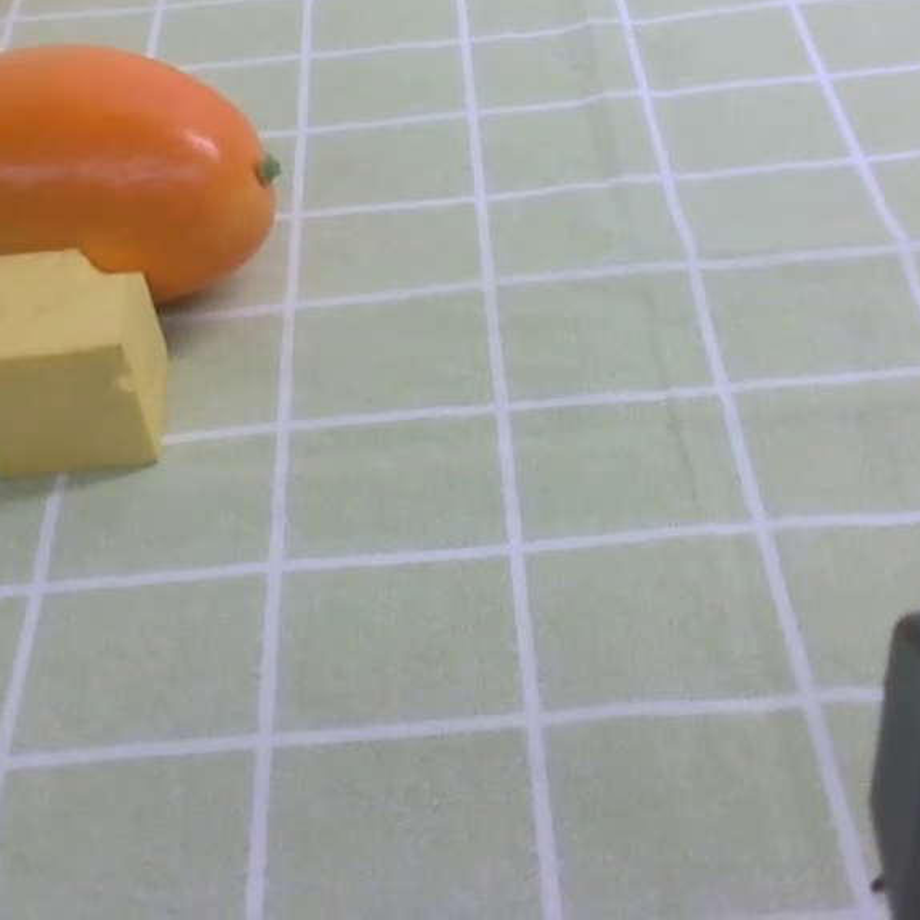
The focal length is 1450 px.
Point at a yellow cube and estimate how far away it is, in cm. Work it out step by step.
Pixel: (61, 337)
Edges: (49, 254), (69, 471)
Apparent span = √((69 - 49)² + (471 - 254)²) = 218 px
Physical span ≈ 4.5 cm
Distance from the camera = focal length · physical span / apparent span = 1450 · 4.5 / 218 = 29.9 cm
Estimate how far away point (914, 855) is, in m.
0.092
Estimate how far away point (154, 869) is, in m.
0.236
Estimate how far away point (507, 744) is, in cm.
24.5
